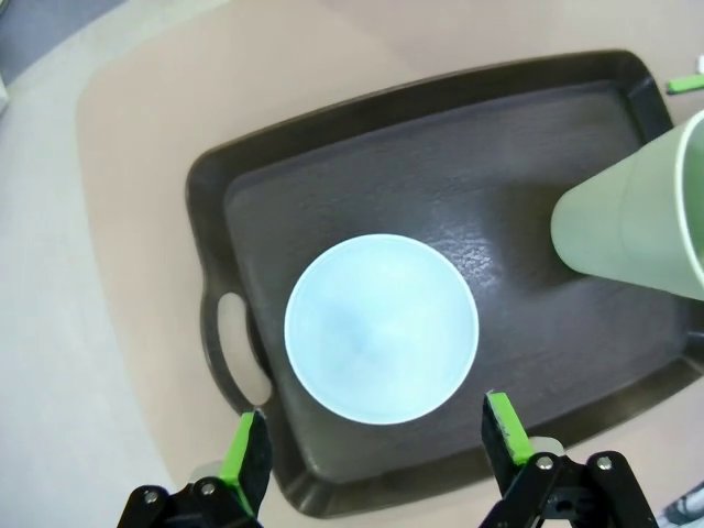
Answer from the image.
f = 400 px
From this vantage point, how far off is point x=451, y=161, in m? Roughly 0.281 metres
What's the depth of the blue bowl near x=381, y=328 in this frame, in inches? Roughly 9.8 inches
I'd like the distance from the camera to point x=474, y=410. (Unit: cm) Roughly 28.9 centimetres
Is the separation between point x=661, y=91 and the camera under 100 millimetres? No
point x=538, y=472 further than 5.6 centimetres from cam Yes
